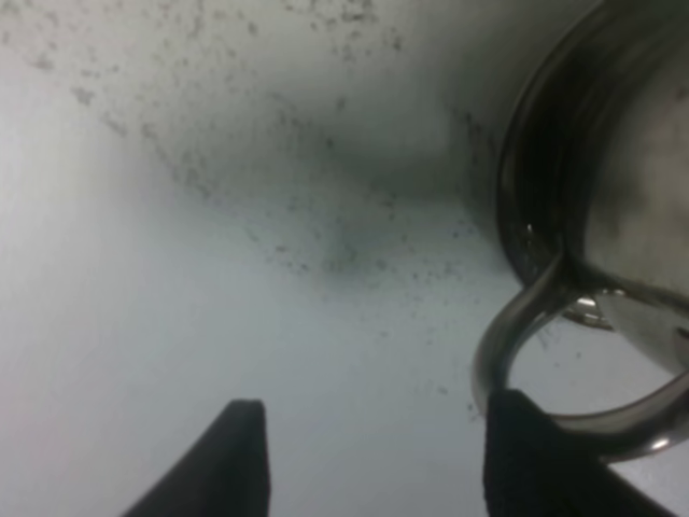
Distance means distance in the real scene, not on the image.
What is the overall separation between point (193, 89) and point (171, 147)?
0.045 feet

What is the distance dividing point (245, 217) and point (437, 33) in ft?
0.198

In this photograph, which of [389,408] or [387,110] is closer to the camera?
[387,110]

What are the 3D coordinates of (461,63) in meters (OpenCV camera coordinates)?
(0.026, -0.045, 0.150)

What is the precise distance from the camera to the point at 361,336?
0.177 meters

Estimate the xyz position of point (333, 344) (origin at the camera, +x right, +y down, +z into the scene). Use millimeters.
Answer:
(-4, 23, 176)

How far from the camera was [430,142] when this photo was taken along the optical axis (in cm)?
15.7

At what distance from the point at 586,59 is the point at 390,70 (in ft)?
0.151

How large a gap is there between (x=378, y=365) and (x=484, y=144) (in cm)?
6.6

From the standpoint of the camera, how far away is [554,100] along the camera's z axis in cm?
15.6

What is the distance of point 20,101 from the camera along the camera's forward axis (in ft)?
0.451

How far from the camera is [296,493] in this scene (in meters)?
0.196

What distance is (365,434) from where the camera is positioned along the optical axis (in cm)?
19.1

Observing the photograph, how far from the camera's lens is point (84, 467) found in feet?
0.587

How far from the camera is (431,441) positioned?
7.76 inches

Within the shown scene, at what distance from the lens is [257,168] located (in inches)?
5.99

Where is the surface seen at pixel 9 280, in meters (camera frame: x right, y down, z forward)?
(-0.078, 0.005, 0.153)

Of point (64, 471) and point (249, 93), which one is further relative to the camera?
point (64, 471)

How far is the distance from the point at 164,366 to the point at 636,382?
0.140 m

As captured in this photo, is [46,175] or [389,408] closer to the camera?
[46,175]

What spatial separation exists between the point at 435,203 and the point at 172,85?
0.068m
